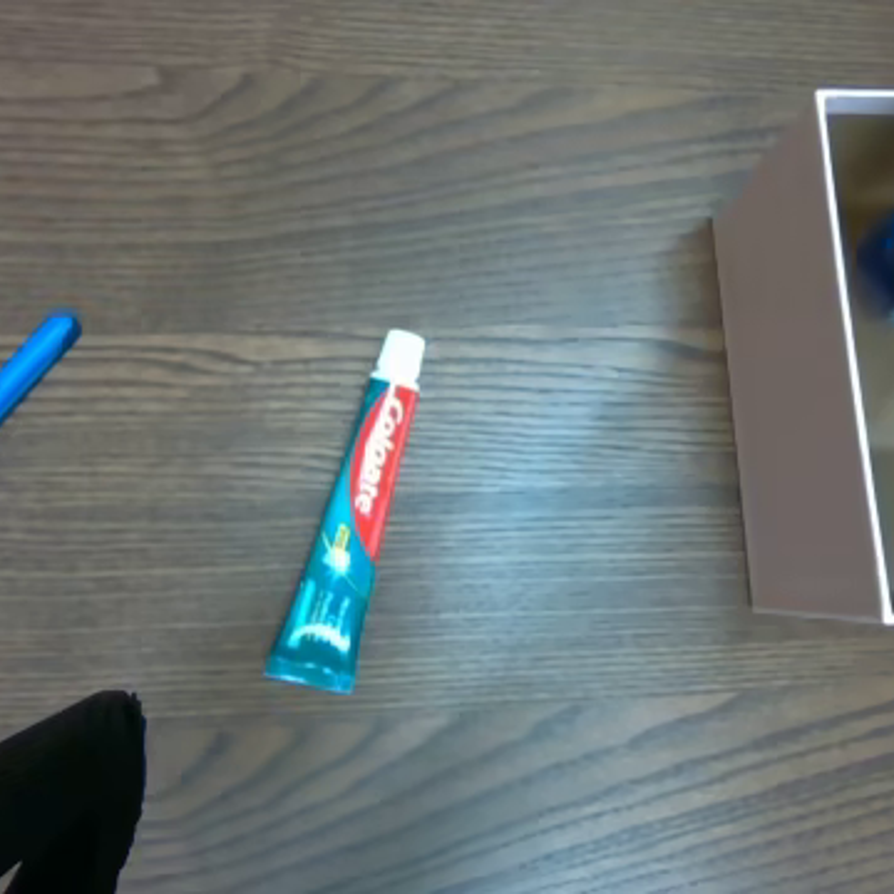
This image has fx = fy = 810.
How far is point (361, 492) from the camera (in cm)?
31.9
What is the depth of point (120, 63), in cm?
35.2
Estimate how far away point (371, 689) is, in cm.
32.4
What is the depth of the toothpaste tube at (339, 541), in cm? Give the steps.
Real span ≈ 14.1 cm
Opposite edges: (308, 683), (385, 336)
Apparent span = √((385 − 308)² + (683 − 336)²) = 355 px
Distance from the camera = focal length × real span / apparent span = 810 × 14.1 / 355 = 32.2 cm
